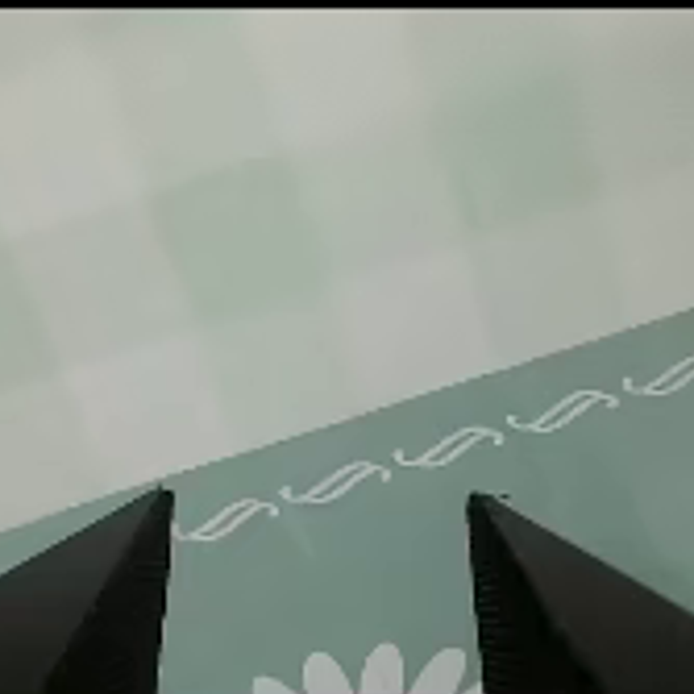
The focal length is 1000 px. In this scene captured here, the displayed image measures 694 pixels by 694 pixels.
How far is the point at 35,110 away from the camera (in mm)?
253

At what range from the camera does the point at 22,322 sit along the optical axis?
26.9cm

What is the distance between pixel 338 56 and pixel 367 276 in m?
0.06

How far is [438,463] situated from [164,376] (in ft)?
0.27

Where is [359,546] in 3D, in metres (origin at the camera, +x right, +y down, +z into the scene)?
(0.004, 0.060, 0.298)

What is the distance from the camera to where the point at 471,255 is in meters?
0.27

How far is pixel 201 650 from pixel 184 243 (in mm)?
126

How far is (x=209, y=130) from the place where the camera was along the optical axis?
25.8cm

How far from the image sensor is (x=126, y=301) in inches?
10.61

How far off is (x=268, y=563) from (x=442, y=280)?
99mm

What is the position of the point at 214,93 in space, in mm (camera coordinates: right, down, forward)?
(-34, -64, 255)

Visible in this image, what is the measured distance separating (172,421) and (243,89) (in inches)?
3.67

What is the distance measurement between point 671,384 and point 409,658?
0.12m

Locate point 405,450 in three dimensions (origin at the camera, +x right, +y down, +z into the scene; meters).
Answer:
(0.017, 0.030, 0.290)

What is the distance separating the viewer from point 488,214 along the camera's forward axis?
10.65 inches

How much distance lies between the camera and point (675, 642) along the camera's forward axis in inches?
3.12

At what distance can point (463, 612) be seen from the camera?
0.31 metres

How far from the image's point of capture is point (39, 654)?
2.92 inches
